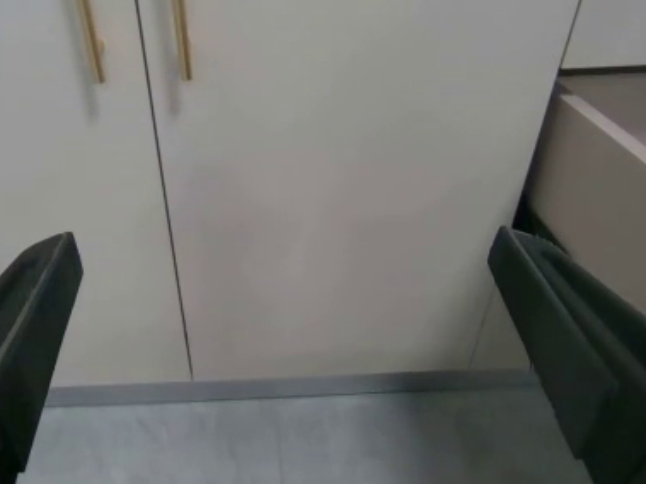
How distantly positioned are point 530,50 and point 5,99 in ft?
1.727

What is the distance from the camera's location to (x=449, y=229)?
2.330 ft

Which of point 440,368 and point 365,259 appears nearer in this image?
point 365,259

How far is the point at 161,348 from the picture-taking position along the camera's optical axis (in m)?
0.763

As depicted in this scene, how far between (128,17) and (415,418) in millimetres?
737

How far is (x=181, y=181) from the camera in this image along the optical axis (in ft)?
1.997

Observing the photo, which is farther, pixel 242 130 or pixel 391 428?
pixel 391 428

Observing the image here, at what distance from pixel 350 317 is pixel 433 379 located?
277 mm

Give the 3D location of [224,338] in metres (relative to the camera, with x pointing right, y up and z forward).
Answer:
(-0.141, -0.136, 0.767)

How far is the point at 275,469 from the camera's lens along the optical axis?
0.831 meters

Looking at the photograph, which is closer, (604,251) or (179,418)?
(604,251)

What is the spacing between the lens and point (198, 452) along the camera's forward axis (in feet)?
2.770

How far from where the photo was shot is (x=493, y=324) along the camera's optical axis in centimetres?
82.2

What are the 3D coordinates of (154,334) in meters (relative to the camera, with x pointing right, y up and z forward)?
(-0.236, -0.129, 0.745)

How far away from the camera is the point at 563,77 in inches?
26.68

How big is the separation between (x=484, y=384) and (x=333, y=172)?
546mm

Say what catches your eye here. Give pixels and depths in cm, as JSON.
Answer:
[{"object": "pale cabinet doors", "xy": [350, 164], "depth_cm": 63.1}]

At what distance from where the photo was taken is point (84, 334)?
28.46 inches
